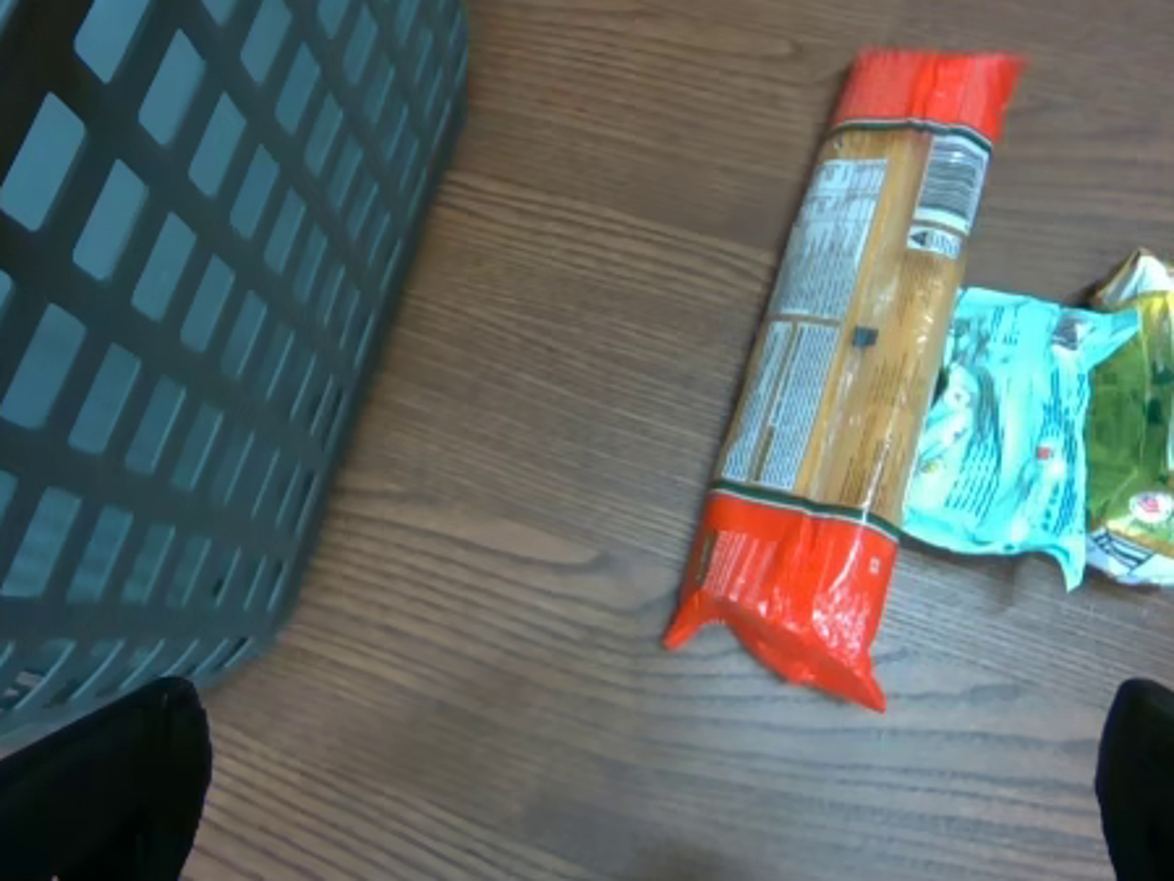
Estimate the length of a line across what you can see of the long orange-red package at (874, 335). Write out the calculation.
Physical span: about 28.2 cm
Edges: (775, 671), (959, 54)
Span in the image = sqrt((959 - 775)^2 + (671 - 54)^2) = 644 px
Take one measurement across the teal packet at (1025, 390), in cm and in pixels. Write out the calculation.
Physical span: about 10.9 cm
Edges: (989, 552), (1046, 302)
Span in the image = sqrt((1046 - 989)^2 + (552 - 302)^2) = 256 px
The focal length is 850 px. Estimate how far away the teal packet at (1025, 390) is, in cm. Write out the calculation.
Distance = focal length * physical span / span in the image = 850 * 10.9 / 256 = 36.2 cm
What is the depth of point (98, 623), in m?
0.222
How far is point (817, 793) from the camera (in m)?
0.338
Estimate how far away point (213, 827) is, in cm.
34.8
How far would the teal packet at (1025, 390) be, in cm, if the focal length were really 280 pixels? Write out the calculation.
Distance = focal length * physical span / span in the image = 280 * 10.9 / 256 = 11.9 cm
